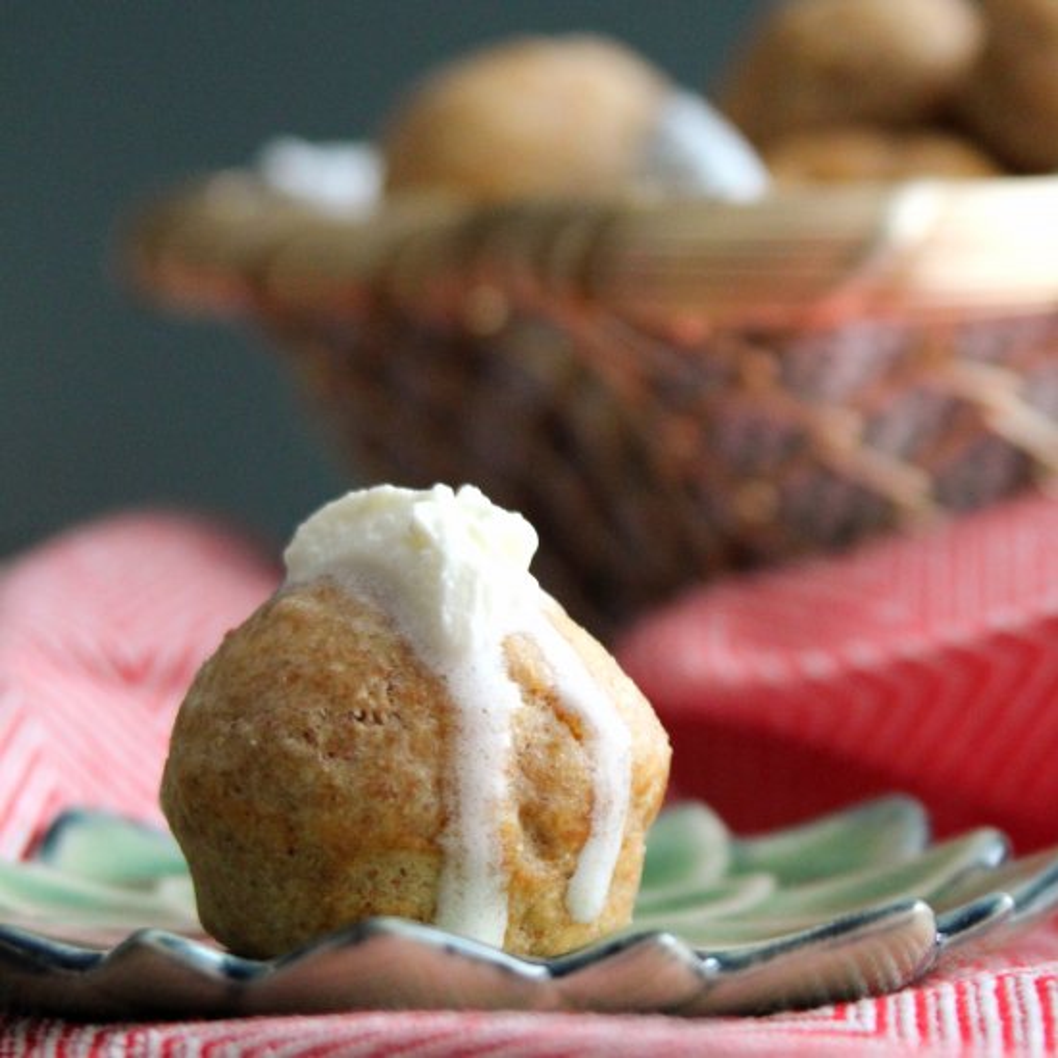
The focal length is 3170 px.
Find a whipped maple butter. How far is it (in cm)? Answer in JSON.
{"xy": [462, 643], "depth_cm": 33.7}
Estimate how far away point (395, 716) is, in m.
0.33
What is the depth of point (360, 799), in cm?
33.2
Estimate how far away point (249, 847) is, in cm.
33.5
